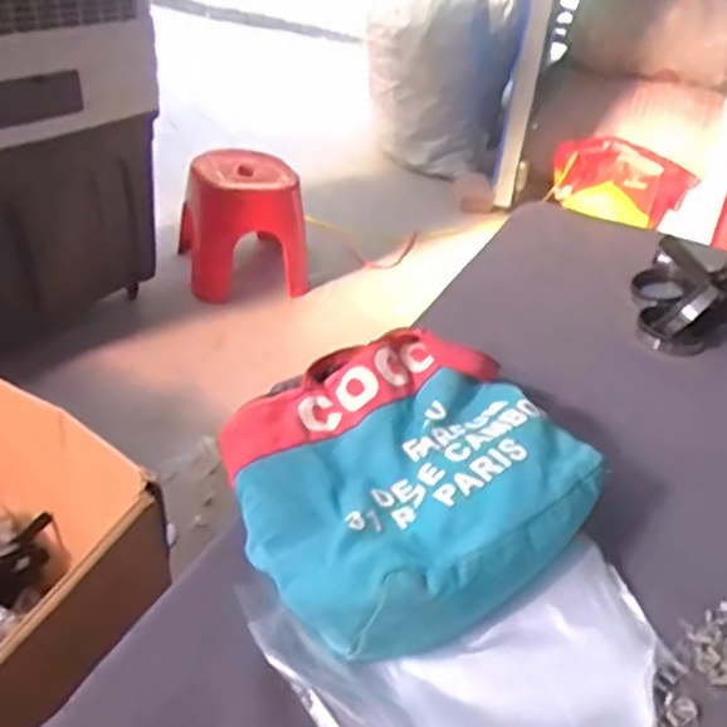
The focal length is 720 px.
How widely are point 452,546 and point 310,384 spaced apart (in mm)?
193

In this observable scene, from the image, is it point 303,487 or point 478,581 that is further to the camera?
point 303,487

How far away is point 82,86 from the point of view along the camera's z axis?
125.9cm

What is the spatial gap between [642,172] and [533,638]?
6.654 feet

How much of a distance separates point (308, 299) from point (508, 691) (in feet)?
4.326

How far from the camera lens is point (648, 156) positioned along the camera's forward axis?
2179mm

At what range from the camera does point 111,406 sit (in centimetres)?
143.4

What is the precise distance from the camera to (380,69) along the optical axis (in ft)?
7.530

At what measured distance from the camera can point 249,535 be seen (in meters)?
0.464

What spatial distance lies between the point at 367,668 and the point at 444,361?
9.87 inches

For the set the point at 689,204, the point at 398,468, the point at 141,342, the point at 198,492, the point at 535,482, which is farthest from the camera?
the point at 689,204

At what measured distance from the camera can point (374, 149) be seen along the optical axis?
2297 mm

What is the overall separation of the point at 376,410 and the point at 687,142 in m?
2.162

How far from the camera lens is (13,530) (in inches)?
33.61

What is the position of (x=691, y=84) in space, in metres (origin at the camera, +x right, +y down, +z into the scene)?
(1.020, -0.867, 2.238)

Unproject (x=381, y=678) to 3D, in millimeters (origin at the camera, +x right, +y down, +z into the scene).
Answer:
(11, 184, 419)

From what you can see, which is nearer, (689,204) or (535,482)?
(535,482)

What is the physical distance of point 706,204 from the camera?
2.048 m

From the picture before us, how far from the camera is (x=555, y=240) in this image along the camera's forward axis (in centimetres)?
88.0

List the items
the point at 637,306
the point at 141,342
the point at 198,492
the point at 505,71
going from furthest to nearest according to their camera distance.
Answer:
1. the point at 505,71
2. the point at 141,342
3. the point at 198,492
4. the point at 637,306

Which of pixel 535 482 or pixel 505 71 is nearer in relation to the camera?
pixel 535 482

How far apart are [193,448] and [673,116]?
189.9cm

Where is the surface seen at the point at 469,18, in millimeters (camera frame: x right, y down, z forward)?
(337, -1094, 2279)
